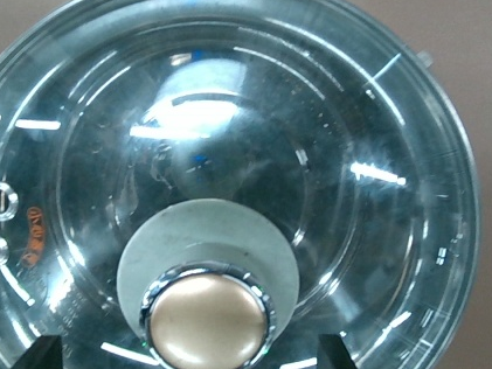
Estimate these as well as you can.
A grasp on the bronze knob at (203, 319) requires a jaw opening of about 62 millimetres.
